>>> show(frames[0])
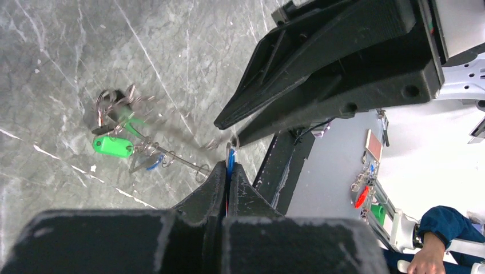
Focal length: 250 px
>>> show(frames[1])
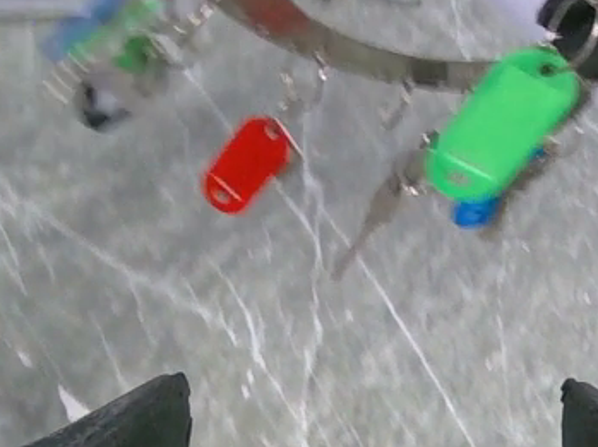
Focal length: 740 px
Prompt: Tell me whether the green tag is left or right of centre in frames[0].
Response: Left

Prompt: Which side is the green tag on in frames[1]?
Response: Right

